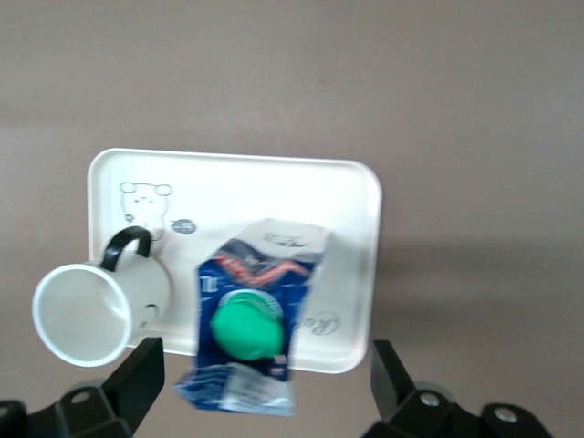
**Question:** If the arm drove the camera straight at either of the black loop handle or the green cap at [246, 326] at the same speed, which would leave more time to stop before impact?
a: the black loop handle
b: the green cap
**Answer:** a

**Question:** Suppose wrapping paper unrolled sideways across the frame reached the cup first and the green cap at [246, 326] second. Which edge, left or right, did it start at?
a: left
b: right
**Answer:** a

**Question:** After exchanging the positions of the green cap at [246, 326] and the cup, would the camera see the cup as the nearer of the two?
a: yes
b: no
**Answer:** a

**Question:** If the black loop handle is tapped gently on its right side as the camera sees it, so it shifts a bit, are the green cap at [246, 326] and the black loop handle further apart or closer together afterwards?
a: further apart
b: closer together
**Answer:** a

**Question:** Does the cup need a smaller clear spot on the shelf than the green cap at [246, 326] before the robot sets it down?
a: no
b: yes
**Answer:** a

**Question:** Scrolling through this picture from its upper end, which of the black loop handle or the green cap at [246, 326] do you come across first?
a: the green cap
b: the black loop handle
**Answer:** b

